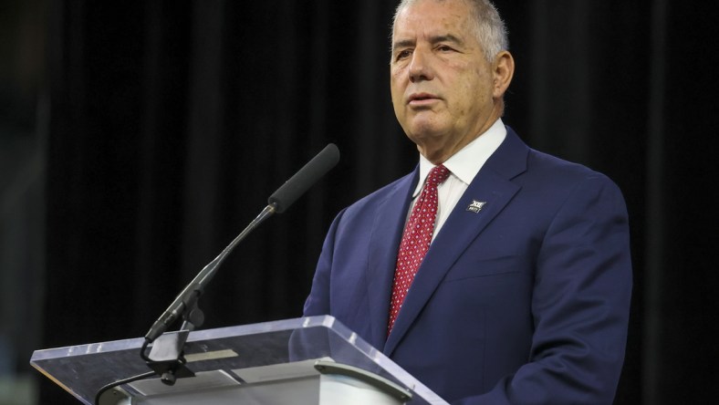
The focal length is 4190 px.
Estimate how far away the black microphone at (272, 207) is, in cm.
563.2
